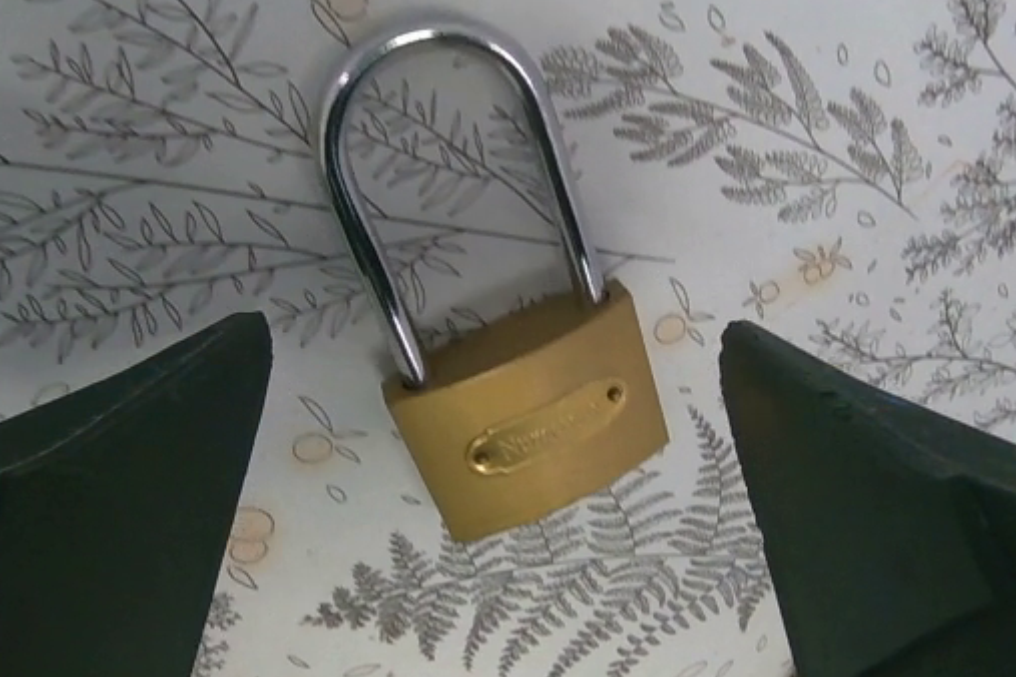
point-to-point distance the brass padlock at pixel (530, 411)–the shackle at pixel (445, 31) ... 0.080m
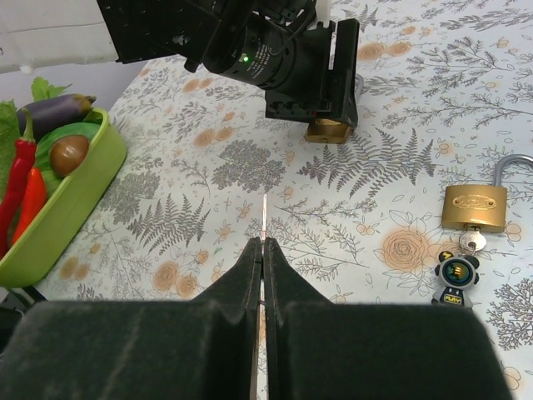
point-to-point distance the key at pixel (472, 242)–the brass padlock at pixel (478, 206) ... 0.032m
